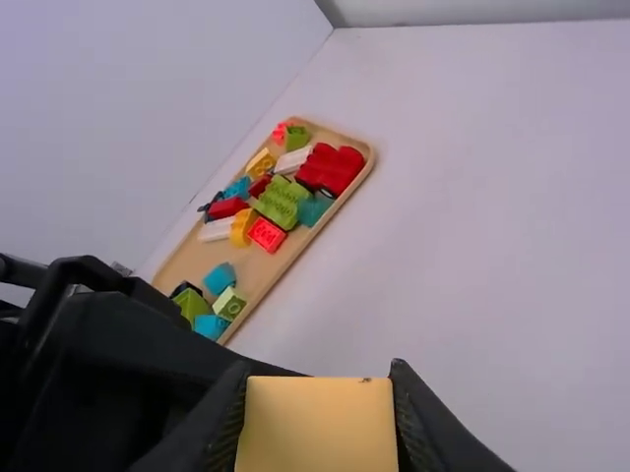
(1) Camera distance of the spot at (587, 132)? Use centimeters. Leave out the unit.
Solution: 30.3
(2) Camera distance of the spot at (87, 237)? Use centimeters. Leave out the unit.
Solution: 67.7
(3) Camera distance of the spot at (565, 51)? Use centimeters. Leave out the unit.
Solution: 35.8
